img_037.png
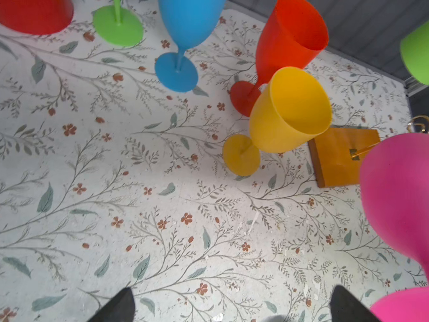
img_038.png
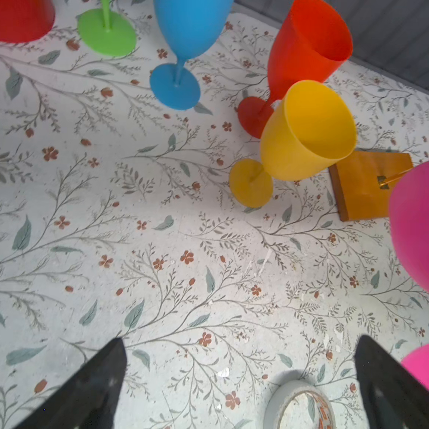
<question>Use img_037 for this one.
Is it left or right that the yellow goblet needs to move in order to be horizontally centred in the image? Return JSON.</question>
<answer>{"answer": "left"}</answer>
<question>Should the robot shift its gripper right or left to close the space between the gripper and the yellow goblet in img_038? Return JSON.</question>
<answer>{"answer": "right"}</answer>
